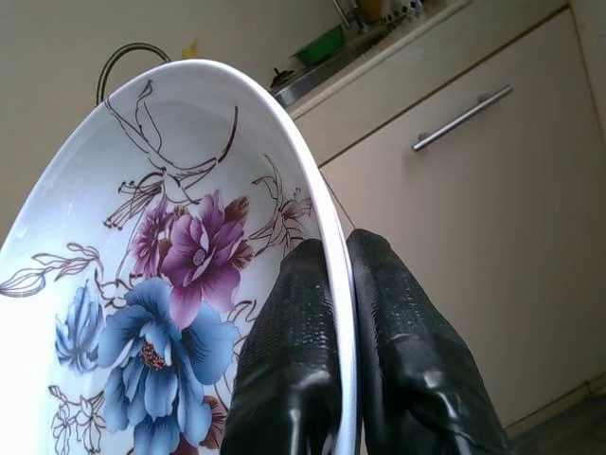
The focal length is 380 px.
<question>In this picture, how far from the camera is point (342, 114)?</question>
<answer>That's 48.7cm.</answer>
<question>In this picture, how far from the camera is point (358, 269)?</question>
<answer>That's 7.4cm.</answer>
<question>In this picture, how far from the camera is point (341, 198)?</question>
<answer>That's 52.0cm.</answer>
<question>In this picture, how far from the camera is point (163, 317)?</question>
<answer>That's 13.7cm.</answer>
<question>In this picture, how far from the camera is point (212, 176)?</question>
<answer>That's 14.0cm.</answer>
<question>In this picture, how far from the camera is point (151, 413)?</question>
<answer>That's 13.0cm.</answer>
